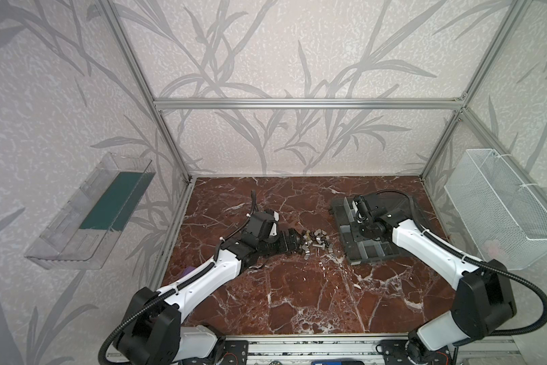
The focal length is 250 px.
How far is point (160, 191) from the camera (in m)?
1.060
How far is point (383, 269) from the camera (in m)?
0.936
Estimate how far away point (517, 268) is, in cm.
72.5
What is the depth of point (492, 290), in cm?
48.1
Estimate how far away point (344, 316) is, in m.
0.827
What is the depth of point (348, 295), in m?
0.874
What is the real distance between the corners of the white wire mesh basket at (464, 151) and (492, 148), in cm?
10.0
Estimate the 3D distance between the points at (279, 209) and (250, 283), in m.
0.348
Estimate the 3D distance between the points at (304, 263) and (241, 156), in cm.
59.2
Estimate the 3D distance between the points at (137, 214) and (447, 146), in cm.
130.2
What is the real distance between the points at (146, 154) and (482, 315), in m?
1.108
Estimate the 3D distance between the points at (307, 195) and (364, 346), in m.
0.641
